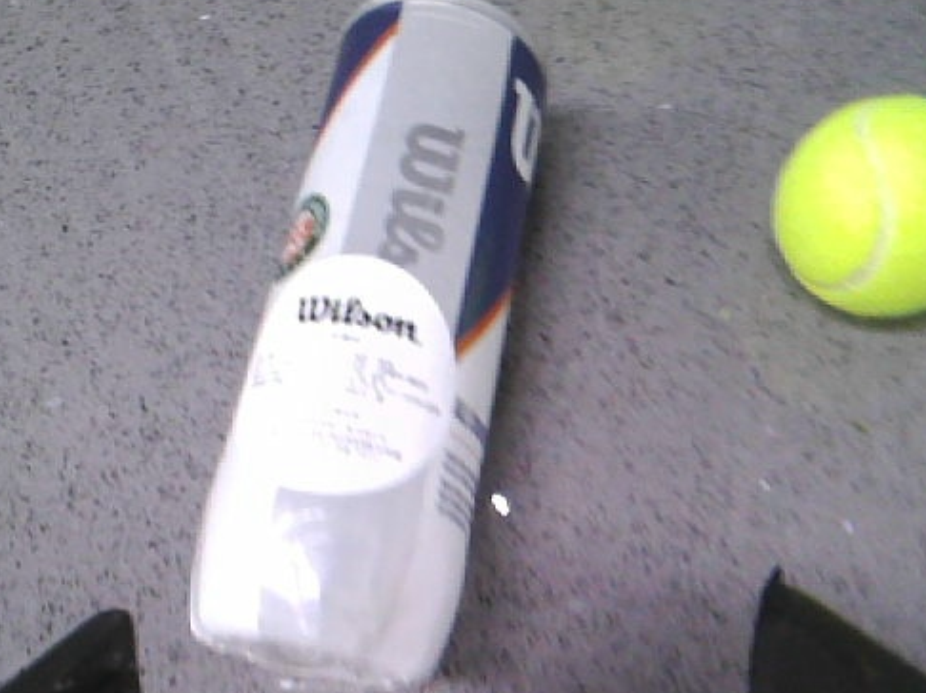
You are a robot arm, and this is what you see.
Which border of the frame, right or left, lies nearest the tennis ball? right
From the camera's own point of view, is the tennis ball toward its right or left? right
